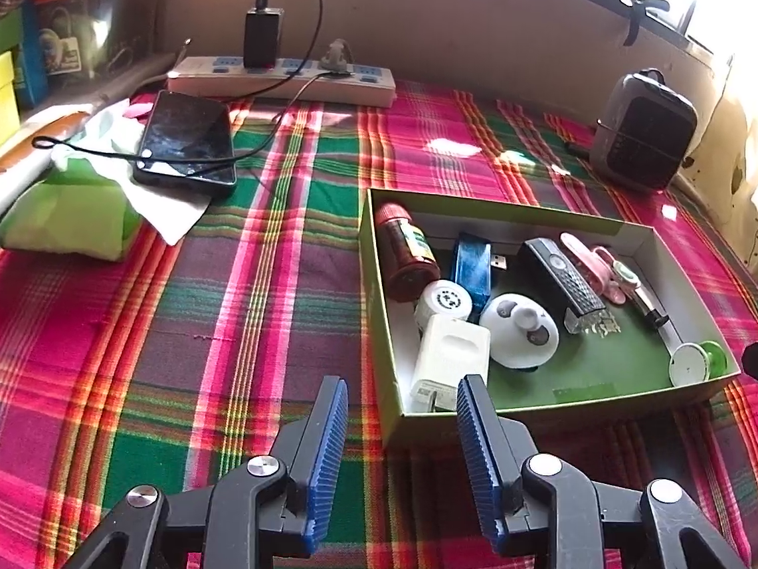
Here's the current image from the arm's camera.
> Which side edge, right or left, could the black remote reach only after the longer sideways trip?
Left
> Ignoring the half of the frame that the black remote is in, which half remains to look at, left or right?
Left
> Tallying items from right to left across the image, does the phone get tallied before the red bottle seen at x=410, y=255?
No
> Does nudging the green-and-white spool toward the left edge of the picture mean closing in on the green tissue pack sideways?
Yes
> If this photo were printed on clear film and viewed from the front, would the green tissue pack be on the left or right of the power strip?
Left
